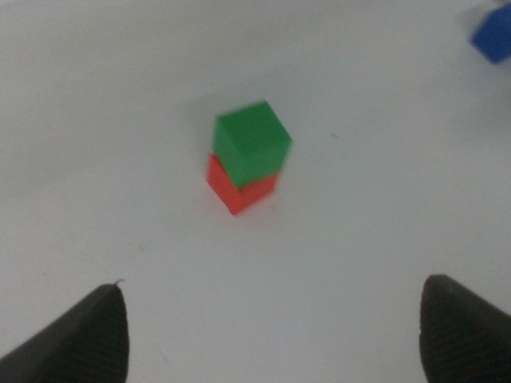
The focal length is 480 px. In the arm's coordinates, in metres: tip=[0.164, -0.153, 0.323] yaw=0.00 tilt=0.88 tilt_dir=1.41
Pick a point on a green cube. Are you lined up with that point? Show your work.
Green cube: pixel (251, 143)
Going straight down, the gripper lands: below the image
Error right in the image: about 0.031 m
Error up in the image: about 0.197 m
Image right, in the arm's axes = (cos(yaw), sin(yaw)) = (cos(0.00), sin(0.00)) = (1.000, 0.000)
Image up, in the arm's axes = (-sin(yaw), cos(yaw)) = (0.000, 1.000)
Move = error right * image right + error up * image up = 0.031 * (1.000, 0.000) + 0.197 * (0.000, 1.000) = (0.031, 0.197) m
Goal = tip + move = (0.164, -0.153) + (0.031, 0.197) = (0.195, 0.044) m
Distance to move = sqrt(0.031^2 + 0.197^2) = 0.199 m
Lined up (within 0.02 m)? 0.199 >= 0.02, so no
